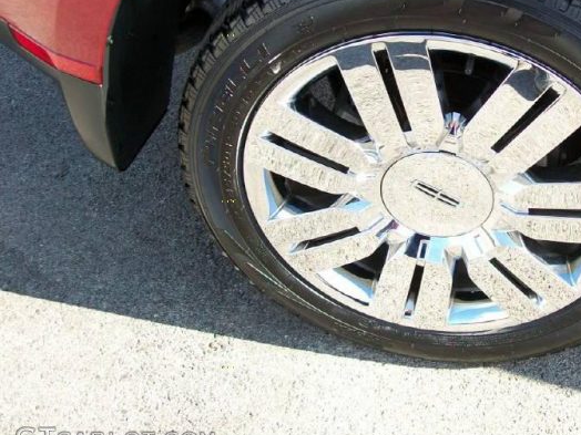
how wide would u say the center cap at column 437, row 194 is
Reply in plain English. roughly 0.5 feet
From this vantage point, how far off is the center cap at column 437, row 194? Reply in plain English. The center cap at column 437, row 194 sits about 5.9 feet away.
